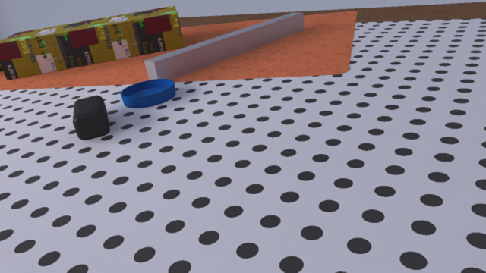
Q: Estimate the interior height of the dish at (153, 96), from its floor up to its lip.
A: 0.8 cm.
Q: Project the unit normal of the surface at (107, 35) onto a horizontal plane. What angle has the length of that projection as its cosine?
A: 0°.
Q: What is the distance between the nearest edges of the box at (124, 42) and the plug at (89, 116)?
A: 21.5 cm.
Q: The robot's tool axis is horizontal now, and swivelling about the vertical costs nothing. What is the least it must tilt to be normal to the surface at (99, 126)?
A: 0°.
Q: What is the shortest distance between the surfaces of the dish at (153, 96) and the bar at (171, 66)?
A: 1.5 cm.
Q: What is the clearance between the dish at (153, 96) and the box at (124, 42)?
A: 17.9 cm.
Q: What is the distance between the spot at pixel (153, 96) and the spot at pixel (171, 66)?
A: 7.7 cm.
